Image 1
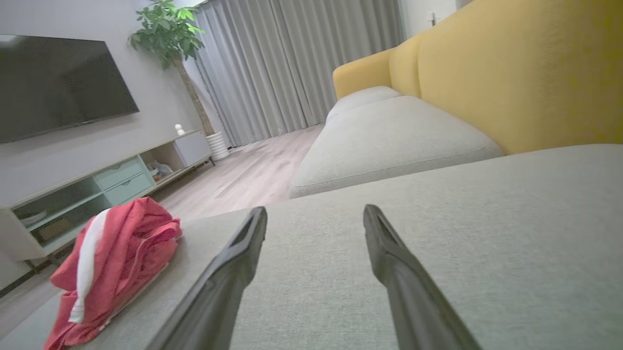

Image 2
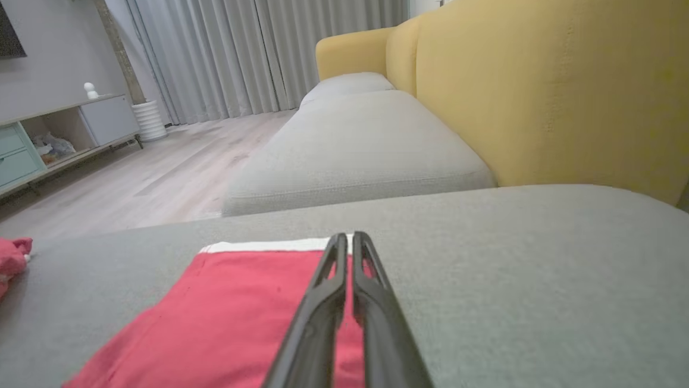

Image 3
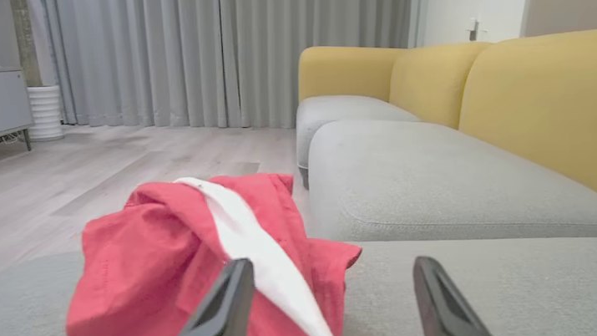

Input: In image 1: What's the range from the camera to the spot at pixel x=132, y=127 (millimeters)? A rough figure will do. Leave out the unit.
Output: 2496
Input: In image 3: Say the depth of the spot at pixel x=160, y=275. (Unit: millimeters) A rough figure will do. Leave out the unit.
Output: 227
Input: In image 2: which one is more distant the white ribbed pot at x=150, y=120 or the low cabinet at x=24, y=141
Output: white ribbed pot
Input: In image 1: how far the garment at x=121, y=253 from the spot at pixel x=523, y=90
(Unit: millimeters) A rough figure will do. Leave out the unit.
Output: 773
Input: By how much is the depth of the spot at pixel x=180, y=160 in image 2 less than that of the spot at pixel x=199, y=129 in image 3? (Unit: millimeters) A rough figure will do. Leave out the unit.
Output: 1466
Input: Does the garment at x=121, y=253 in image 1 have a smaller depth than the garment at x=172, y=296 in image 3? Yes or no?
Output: no
